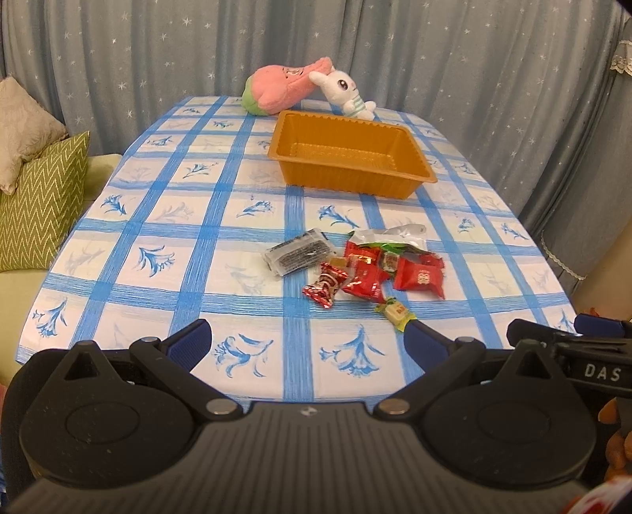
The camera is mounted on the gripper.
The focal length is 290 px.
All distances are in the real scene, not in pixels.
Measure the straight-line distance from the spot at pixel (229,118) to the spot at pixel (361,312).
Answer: roughly 23.5 inches
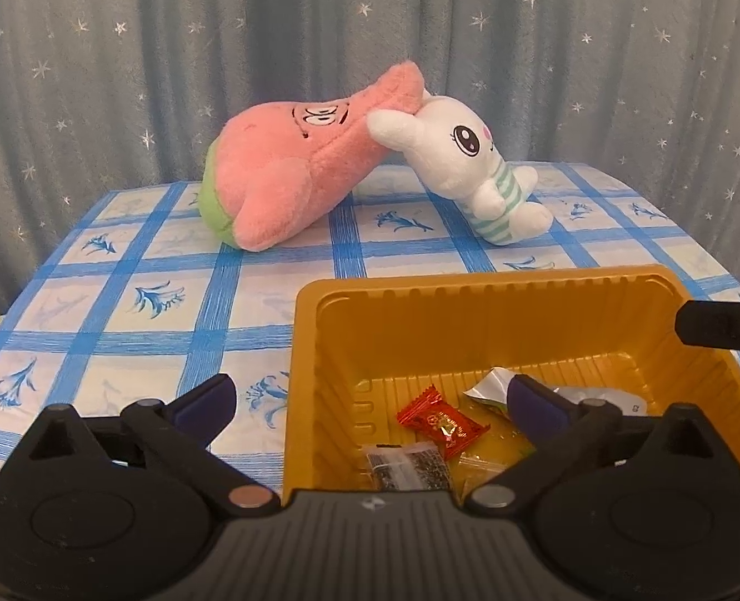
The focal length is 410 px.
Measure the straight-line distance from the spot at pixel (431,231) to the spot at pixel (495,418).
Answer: roughly 9.0 inches
